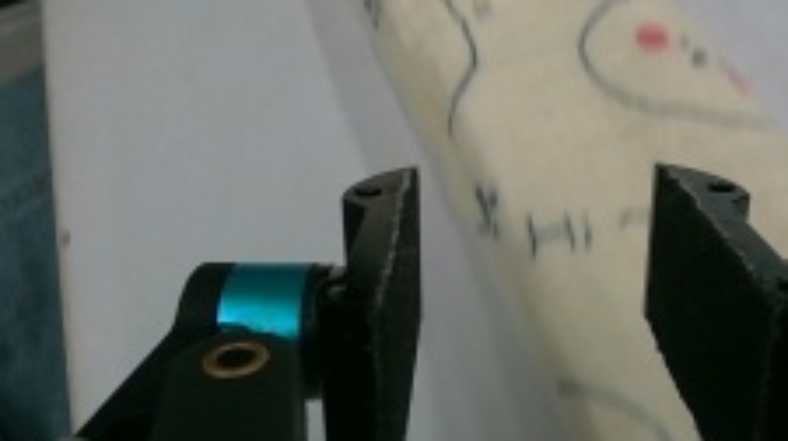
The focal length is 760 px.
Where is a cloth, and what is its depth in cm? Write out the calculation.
Location: (565, 82)
Opposite edges: (455, 201), (730, 63)
Apparent size = √((730 − 455)² + (201 − 63)²) = 308 px
Actual size ≈ 7.6 cm
Distance from the camera = focal length × actual size ÷ apparent size = 760 × 7.6 ÷ 308 = 18.8 cm
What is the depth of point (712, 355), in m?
0.09
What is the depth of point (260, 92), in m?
0.22
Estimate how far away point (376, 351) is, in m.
0.07
